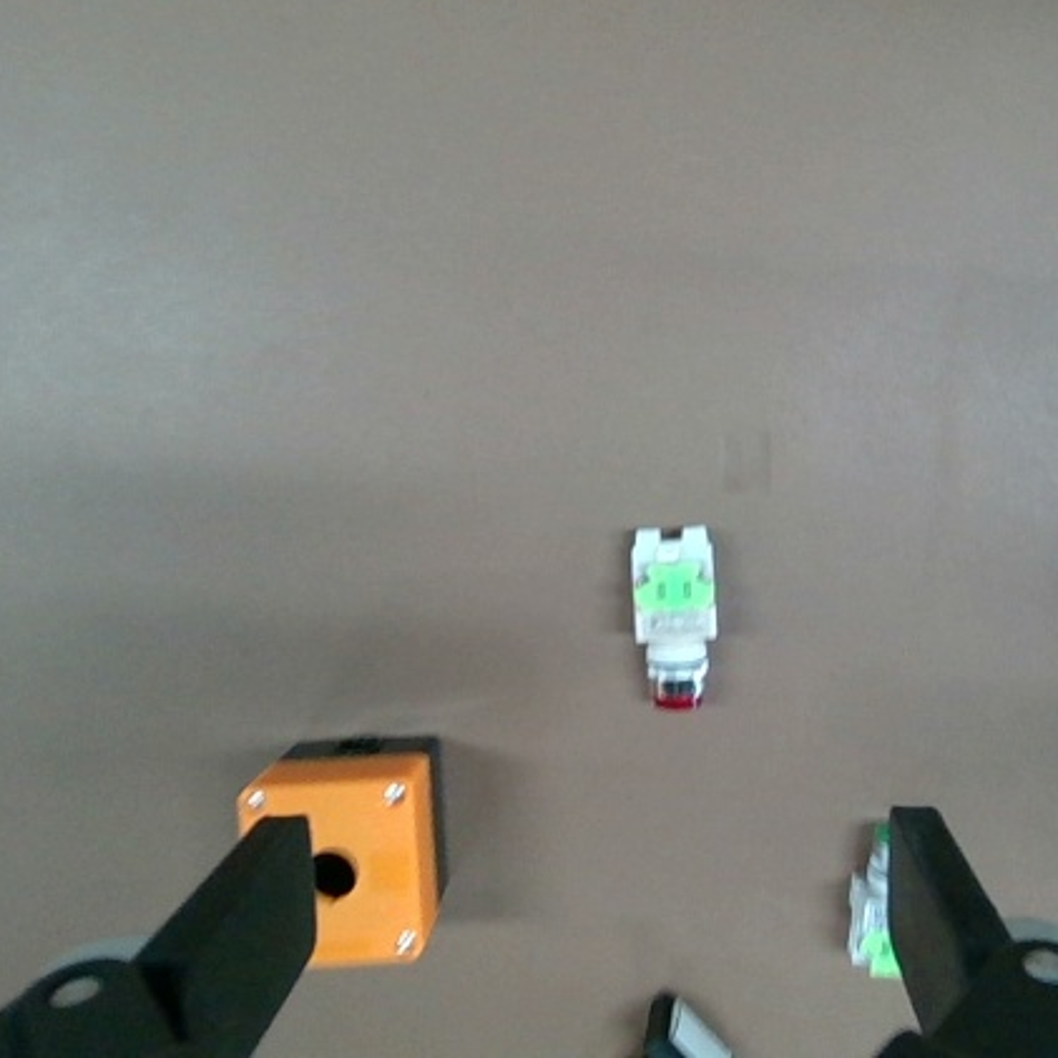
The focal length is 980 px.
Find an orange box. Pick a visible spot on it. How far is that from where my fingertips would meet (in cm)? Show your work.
Where the fingertips would meet: at (607, 833), depth ≈ 16.4 cm
Orange box: at (368, 792), depth ≈ 40.2 cm
Forward = object depth - fingertip depth = 40.2 - 16.4 = 23.8 cm
Right of the fingertips ≈ -11.4 cm
Down from the fingertips ≈ 7.3 cm
Distance = √(forward² + right² + down²) = √(23.8² + (-11.4)² + 7.3²) = 27.4 cm
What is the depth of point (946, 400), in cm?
46.9
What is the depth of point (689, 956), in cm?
47.4
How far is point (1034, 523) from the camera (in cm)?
47.4
